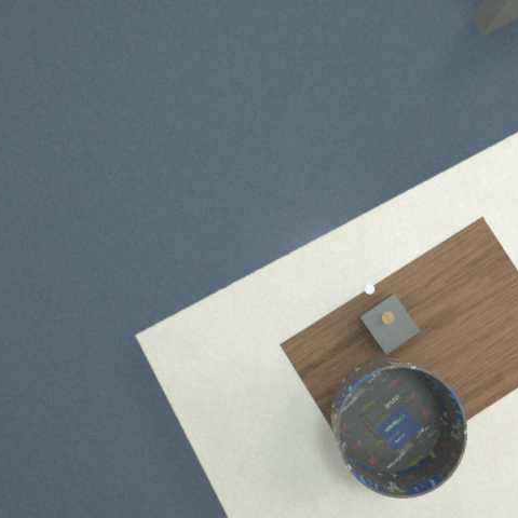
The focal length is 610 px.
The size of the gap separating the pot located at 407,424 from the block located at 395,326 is 1 centimetre.
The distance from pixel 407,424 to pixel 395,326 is 18 centimetres.
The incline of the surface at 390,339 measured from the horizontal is 0°.
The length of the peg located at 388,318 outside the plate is 1 centimetre.
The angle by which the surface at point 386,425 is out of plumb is 90°.
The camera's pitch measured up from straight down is 5°.
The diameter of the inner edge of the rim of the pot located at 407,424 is 20 centimetres.
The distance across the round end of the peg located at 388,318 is 2 centimetres.
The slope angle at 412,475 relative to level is 90°.
